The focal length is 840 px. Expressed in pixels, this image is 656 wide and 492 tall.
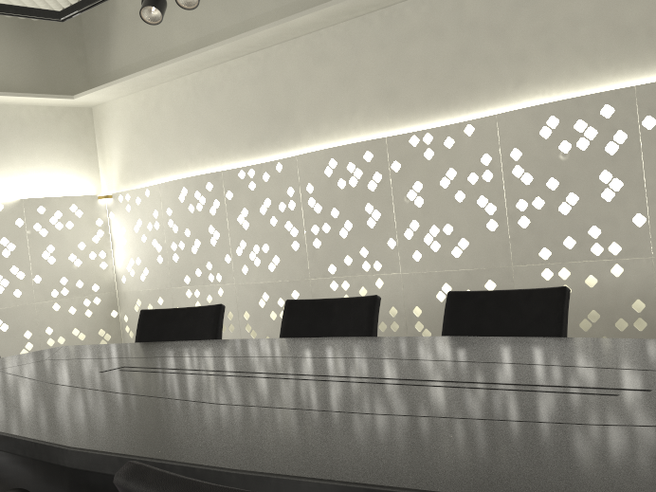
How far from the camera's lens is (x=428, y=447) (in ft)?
4.04

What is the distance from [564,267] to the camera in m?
3.52

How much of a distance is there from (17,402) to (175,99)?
10.9 ft

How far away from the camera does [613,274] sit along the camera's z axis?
10.9 feet

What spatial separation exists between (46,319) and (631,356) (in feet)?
13.8

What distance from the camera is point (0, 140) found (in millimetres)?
5219

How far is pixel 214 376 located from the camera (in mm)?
2129

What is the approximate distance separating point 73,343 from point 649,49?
12.5 ft

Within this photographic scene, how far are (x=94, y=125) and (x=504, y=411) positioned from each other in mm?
4846

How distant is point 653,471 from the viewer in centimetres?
102

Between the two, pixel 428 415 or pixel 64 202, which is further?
pixel 64 202

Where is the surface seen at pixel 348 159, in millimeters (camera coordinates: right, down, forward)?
(100, -423, 4137)

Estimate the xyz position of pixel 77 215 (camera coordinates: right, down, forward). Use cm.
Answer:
(-167, -20, 558)

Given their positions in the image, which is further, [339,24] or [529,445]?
[339,24]

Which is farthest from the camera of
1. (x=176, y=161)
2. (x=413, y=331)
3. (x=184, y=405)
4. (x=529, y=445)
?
(x=176, y=161)

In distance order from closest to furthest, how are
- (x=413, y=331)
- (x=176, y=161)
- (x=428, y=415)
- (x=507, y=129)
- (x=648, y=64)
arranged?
(x=428, y=415) → (x=648, y=64) → (x=507, y=129) → (x=413, y=331) → (x=176, y=161)

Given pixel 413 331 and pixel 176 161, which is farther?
pixel 176 161

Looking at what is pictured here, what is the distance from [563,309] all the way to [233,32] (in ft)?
9.66

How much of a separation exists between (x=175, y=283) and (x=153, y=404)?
339 cm

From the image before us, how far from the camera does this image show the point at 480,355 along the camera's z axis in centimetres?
201

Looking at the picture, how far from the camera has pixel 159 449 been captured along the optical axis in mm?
1398

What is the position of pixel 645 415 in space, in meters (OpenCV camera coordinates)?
(0.48, 0.26, 1.28)

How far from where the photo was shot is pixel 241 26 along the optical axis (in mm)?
4686
